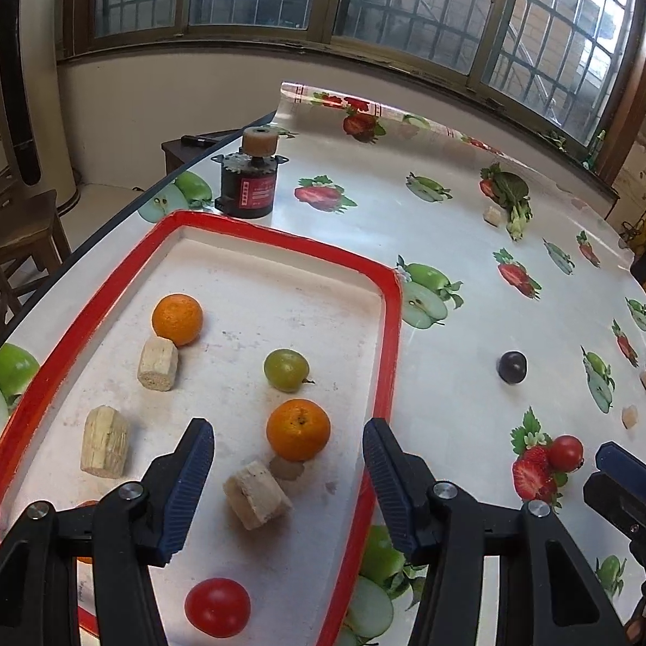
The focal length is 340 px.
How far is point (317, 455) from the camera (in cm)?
19.5
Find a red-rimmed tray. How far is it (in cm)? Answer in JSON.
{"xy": [190, 246], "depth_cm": 28.7}
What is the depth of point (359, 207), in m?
0.37
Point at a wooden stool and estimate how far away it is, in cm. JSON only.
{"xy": [21, 231], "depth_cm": 69.7}
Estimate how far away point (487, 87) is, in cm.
84.3
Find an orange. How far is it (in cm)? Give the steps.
Pixel: (299, 428)
Edges: (275, 452), (320, 407)
Size in pixels = √((320 - 275)² + (452 - 407)²) = 64 px
Physical size ≈ 3.5 cm
Depth = focal length × physical size / size in pixels = 340 × 3.5 / 64 = 18.6 cm
